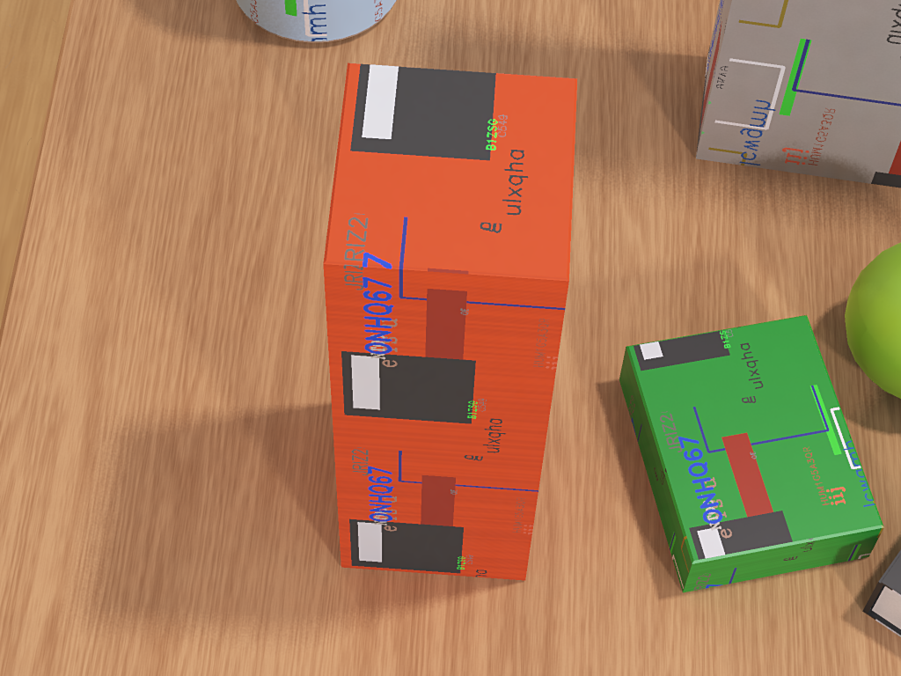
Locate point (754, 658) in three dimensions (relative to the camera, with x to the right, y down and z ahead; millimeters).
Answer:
(107, 112, 663)

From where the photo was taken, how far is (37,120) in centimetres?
163.4

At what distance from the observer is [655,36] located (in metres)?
0.807

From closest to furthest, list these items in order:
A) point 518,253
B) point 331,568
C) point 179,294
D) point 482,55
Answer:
point 518,253
point 331,568
point 179,294
point 482,55

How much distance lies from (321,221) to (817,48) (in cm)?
20.4

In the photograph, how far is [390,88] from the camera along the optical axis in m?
0.537

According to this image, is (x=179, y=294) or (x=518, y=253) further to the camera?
(x=179, y=294)

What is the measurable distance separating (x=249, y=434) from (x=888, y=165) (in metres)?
0.276

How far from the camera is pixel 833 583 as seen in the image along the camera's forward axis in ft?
2.228

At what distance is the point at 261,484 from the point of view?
693mm

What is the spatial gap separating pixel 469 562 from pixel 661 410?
0.292 feet

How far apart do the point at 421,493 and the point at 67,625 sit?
0.141m

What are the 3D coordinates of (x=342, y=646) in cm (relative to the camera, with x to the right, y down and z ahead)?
(-3.8, 10.8, 66.2)

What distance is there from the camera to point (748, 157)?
76.7cm

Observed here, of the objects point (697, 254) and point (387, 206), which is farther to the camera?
point (697, 254)

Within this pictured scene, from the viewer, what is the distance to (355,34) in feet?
2.618

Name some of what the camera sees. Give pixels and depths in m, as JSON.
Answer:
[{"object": "box", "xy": [446, 312], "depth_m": 0.523}]

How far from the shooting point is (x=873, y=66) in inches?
27.90
